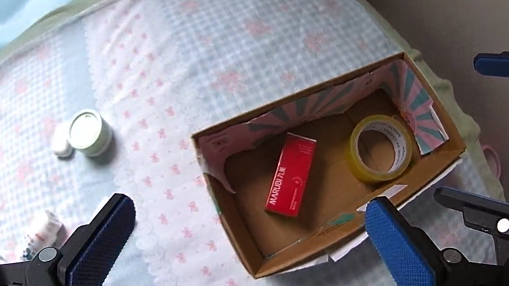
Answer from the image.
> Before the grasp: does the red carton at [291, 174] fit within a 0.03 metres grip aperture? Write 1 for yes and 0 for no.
0
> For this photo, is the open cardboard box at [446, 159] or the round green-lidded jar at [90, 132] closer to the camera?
The open cardboard box
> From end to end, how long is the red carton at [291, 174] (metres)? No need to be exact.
0.10 metres
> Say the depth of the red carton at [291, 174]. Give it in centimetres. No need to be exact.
34 centimetres
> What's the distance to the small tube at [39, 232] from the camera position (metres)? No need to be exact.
0.30 metres
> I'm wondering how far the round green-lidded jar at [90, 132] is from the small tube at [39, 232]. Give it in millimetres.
187 millimetres
